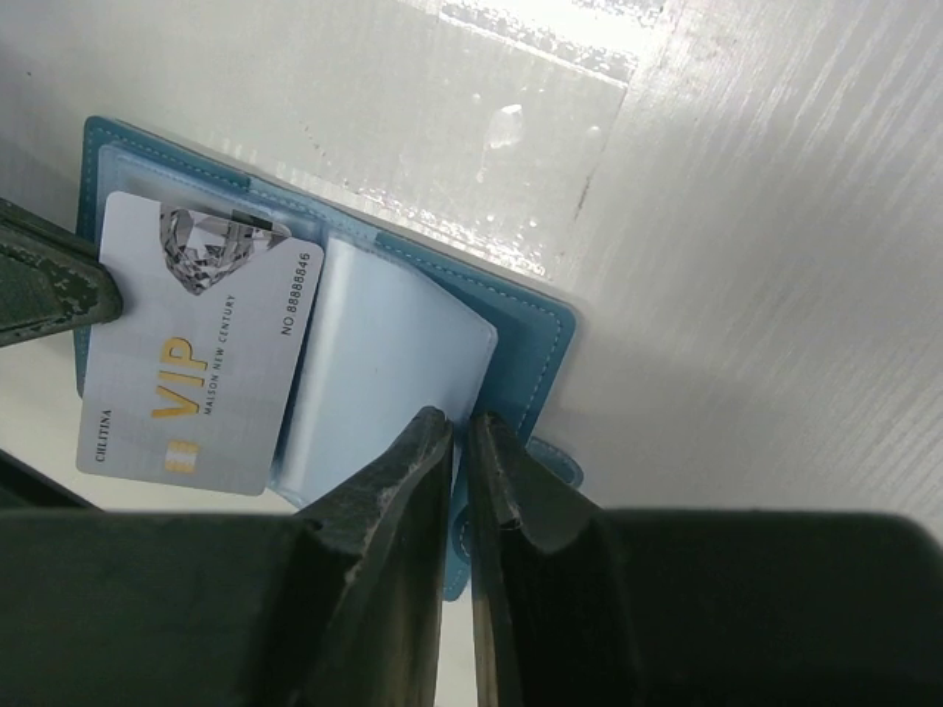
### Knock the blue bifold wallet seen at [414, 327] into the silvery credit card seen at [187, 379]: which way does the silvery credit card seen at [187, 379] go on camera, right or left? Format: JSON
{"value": "left"}

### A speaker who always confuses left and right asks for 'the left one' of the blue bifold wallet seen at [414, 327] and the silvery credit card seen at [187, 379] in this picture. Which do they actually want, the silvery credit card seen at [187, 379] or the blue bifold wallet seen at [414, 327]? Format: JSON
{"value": "the blue bifold wallet"}

